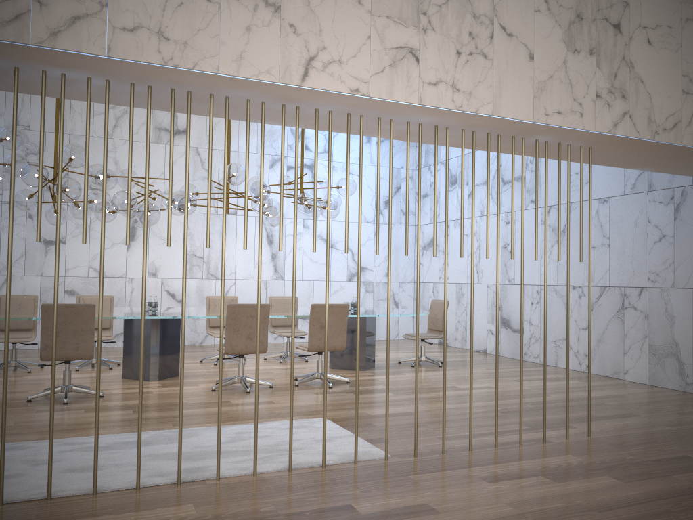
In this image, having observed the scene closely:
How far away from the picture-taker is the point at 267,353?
10.3 meters

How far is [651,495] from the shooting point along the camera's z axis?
3.66m

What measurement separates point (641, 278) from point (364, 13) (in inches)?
225

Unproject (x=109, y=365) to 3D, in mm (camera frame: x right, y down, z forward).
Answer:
(-3240, 1441, 8221)

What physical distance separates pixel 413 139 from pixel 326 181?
7.42 m

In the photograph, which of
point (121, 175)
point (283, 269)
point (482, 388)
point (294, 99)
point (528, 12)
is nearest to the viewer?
point (294, 99)

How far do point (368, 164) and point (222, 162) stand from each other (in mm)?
3134

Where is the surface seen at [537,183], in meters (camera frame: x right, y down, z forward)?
(1.55, -0.62, 4.88)

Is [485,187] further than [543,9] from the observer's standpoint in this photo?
Yes

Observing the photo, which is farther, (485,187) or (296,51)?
(485,187)

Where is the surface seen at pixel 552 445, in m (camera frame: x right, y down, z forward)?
(1.64, 1.47, 4.76)

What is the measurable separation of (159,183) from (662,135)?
864 centimetres

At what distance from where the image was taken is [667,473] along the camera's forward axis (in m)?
4.09

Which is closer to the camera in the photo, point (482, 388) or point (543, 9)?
point (543, 9)

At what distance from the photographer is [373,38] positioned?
4006 millimetres

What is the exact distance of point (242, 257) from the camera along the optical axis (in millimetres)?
11739

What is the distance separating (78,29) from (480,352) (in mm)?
9121

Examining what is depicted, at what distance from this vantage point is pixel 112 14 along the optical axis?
132 inches

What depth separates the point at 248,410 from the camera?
19.1 feet

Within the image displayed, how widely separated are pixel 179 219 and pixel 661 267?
8.06m

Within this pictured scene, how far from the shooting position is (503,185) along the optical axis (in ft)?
34.6

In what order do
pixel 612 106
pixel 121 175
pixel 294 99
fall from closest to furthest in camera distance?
pixel 294 99, pixel 612 106, pixel 121 175

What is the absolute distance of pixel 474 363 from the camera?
370 inches
